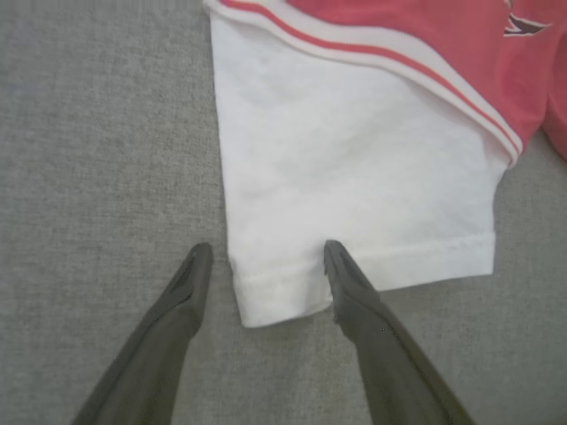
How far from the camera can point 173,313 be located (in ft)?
0.232

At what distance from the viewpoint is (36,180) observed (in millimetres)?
85

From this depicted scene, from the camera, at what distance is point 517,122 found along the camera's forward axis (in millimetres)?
144

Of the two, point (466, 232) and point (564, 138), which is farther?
point (564, 138)

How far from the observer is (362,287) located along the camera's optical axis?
0.272ft

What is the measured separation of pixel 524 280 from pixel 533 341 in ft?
0.115

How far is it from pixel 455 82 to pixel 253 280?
0.118m

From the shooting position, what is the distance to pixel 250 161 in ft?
0.356

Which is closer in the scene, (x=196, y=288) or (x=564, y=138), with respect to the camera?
(x=196, y=288)

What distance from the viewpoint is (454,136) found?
0.125 meters

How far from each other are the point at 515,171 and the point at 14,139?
230 mm

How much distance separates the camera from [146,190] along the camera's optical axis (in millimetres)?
96

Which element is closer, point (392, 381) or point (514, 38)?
point (392, 381)

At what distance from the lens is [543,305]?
0.161m

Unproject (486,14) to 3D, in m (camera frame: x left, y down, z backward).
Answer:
(-0.098, -0.096, -0.143)

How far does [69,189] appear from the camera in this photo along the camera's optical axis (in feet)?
0.287

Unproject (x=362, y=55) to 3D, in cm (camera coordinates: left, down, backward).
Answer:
(-3.2, -6.4, -12.1)

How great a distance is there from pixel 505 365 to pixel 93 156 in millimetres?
211

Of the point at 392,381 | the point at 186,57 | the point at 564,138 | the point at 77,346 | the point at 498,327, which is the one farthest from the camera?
the point at 564,138

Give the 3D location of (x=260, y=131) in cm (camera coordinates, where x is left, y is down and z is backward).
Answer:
(0.9, -3.1, -11.1)

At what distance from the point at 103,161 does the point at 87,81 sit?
29mm

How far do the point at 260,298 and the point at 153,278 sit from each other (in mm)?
37

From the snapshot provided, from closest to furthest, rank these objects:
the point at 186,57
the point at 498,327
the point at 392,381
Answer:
the point at 392,381
the point at 186,57
the point at 498,327
